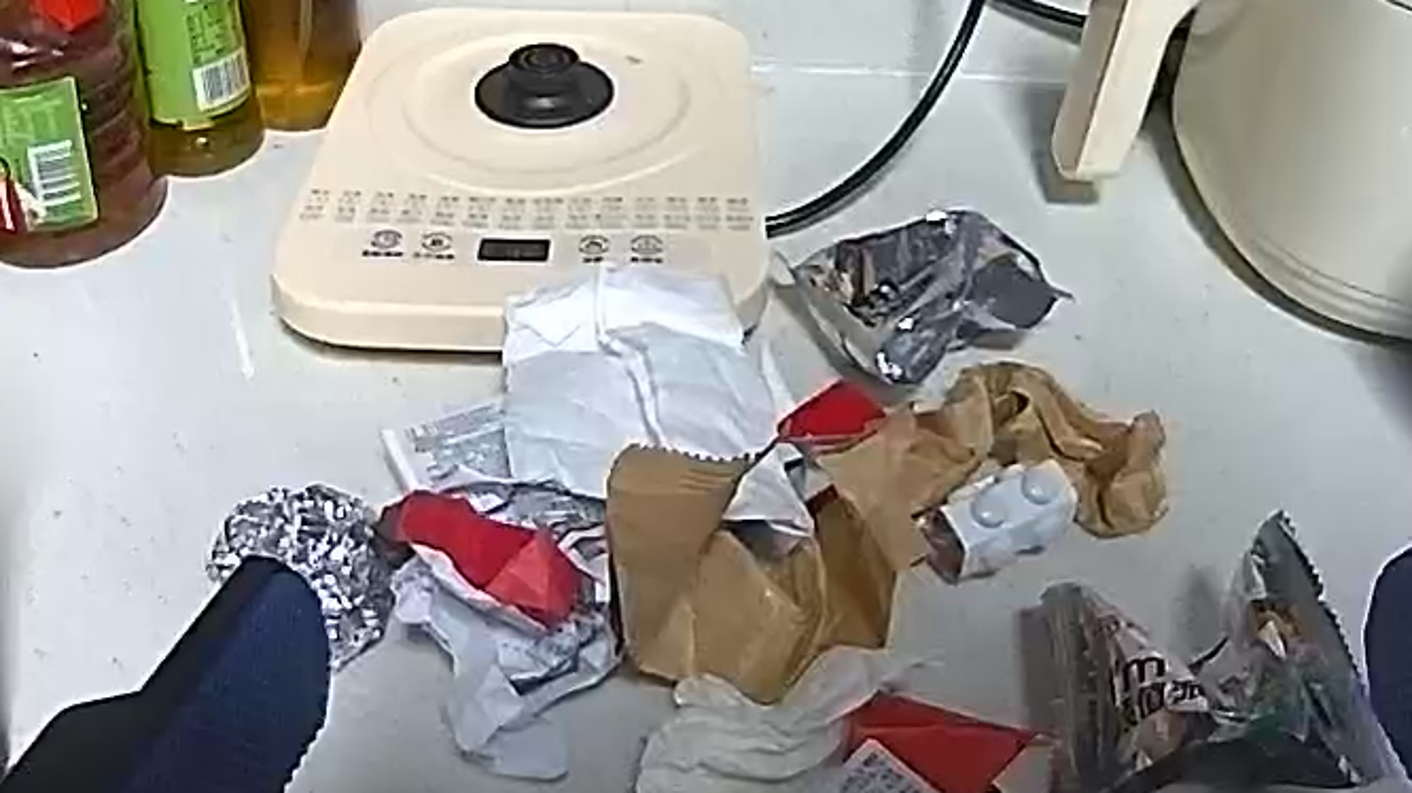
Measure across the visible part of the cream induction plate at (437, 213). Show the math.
Real size ≈ 16.9 cm
Edge pixels: (306, 180), (760, 180)
Size in the image = 760 − 306 = 454 px
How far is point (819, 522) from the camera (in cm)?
33.3
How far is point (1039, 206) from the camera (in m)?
0.54
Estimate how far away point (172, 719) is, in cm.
7.9
